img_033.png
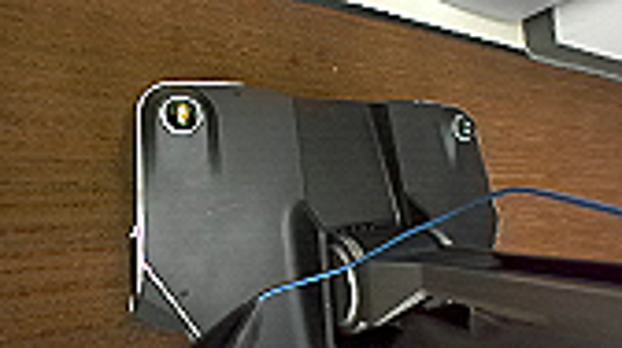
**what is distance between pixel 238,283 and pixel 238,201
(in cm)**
10.9

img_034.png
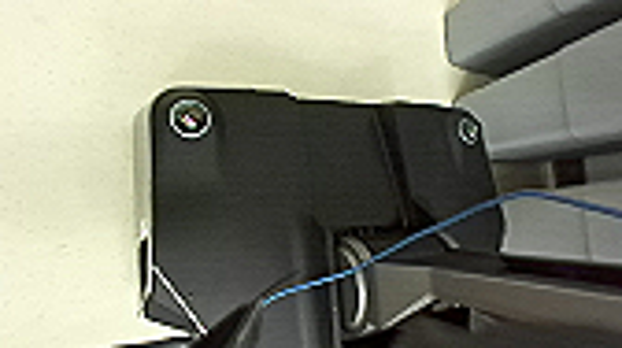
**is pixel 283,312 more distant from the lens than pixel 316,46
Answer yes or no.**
No.

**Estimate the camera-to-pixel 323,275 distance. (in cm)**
47.1

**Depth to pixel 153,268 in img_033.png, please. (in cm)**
41.1

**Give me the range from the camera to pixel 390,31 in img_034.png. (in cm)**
102.5

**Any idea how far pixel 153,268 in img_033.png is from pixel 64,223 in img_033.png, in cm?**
32.6

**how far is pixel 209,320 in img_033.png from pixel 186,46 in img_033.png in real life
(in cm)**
61.8

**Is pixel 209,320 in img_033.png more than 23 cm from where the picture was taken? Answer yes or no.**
Yes.

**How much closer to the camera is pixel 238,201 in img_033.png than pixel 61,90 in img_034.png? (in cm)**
19.1

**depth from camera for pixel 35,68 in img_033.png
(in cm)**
62.8

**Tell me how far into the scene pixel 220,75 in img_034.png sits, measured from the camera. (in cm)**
78.9

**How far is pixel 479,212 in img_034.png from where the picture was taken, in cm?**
63.6

